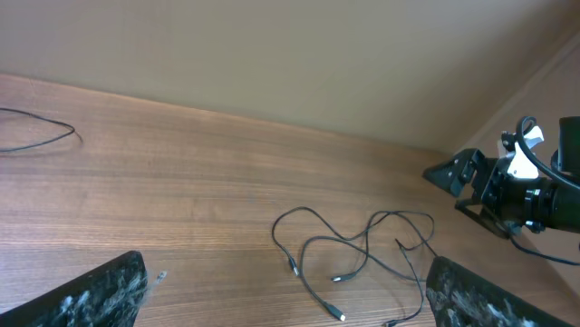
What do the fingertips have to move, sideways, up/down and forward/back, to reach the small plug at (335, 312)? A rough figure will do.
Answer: 7 centimetres right, then 35 centimetres down, then 25 centimetres forward
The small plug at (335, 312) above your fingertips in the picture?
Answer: no
